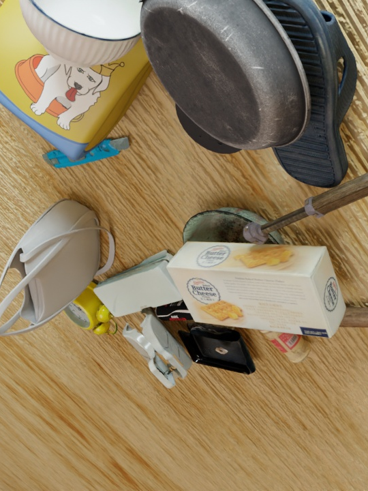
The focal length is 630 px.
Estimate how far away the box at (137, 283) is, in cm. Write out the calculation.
Edge pixels: (95, 294), (170, 274)
True size ~ 12.3 cm
Size in pixels = sqrt((170 - 95)**2 + (294 - 274)**2) = 78 px
Depth = focal length * true size / size in pixels = 630 * 12.3 / 78 = 99.3 cm
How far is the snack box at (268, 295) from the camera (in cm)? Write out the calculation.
Edge pixels: (174, 283), (341, 291)
True size ~ 21.1 cm
Size in pixels = sqrt((341 - 174)**2 + (291 - 283)**2) = 167 px
Depth = focal length * true size / size in pixels = 630 * 21.1 / 167 = 79.6 cm
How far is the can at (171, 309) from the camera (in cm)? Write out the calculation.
Edge pixels: (157, 317), (188, 309)
True size ~ 5.1 cm
Size in pixels = sqrt((188 - 157)**2 + (317 - 309)**2) = 32 px
Depth = focal length * true size / size in pixels = 630 * 5.1 / 32 = 100.4 cm
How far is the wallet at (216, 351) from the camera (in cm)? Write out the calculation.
Edge pixels: (178, 331), (255, 371)
True size ~ 13.9 cm
Size in pixels = sqrt((255 - 178)**2 + (371 - 331)**2) = 87 px
Depth = focal length * true size / size in pixels = 630 * 13.9 / 87 = 100.7 cm
